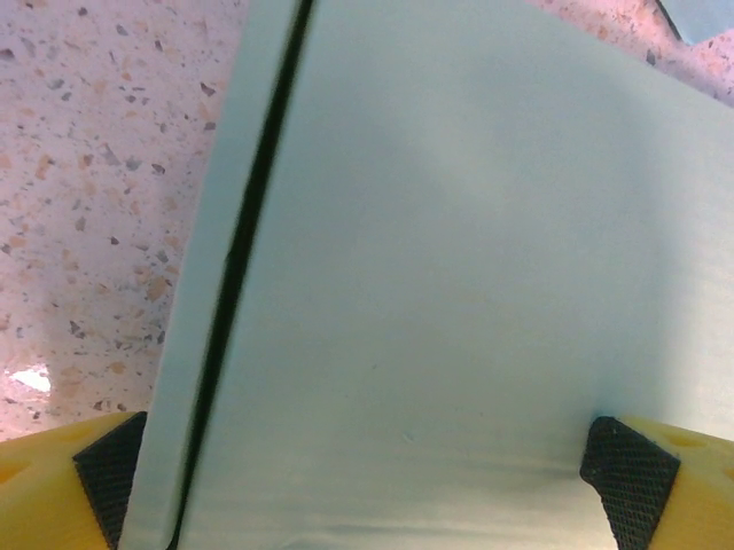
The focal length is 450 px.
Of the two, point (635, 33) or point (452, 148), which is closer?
point (452, 148)

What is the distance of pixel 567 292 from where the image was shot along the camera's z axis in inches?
3.89

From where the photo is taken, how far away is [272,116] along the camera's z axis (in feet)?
0.287

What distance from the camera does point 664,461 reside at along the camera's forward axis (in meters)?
0.071

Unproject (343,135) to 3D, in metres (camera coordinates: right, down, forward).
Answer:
(-0.005, -0.028, 0.089)

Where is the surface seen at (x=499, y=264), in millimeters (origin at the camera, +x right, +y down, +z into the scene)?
(28, -2, 94)

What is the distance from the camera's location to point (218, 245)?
0.082 meters

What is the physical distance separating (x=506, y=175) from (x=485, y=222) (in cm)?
1.2

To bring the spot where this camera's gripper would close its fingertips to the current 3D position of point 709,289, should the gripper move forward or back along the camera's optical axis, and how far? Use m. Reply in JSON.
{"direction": "forward", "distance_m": 0.023}

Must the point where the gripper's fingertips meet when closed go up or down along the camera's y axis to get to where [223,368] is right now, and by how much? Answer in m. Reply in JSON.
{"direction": "up", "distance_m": 0.017}

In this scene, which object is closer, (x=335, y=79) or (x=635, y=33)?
(x=335, y=79)

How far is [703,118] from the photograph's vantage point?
118 millimetres

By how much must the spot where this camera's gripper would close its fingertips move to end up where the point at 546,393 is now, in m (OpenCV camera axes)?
(0.038, -0.008, 0.003)

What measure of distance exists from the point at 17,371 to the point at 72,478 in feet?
0.128

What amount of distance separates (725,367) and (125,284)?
15.2 cm

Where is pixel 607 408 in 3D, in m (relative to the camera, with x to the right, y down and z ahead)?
(0.055, 0.031, 0.102)

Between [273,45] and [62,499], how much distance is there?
0.088 meters

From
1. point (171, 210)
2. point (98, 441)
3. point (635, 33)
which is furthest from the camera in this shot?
point (635, 33)

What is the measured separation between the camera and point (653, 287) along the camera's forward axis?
0.354 ft

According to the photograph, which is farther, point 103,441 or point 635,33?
point 635,33

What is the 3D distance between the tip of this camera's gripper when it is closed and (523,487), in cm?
3.4

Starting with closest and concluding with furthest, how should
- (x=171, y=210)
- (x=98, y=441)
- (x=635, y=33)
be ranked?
(x=98, y=441) < (x=171, y=210) < (x=635, y=33)

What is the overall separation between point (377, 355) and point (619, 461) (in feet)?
0.162

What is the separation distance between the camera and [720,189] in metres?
0.119

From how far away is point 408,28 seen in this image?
0.308ft

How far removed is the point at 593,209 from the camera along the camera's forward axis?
103mm

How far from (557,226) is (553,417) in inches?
1.66
